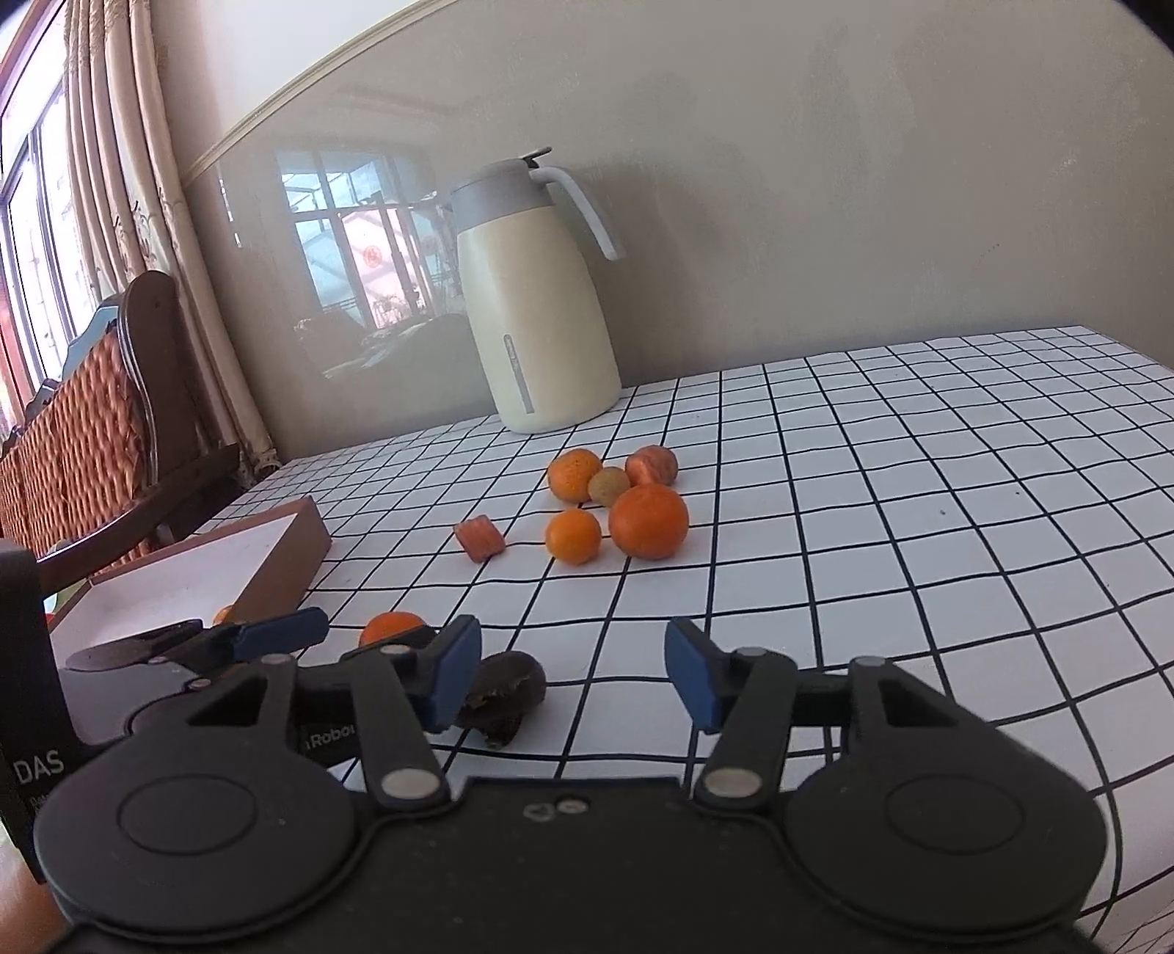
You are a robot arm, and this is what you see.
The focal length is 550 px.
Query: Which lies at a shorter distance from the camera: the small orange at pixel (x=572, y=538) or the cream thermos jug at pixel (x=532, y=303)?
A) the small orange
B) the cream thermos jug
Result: A)
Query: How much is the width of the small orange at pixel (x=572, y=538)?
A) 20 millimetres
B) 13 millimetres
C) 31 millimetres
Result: C)
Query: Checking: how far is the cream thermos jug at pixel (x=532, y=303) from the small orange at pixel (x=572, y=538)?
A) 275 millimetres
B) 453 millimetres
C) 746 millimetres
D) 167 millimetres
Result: A)
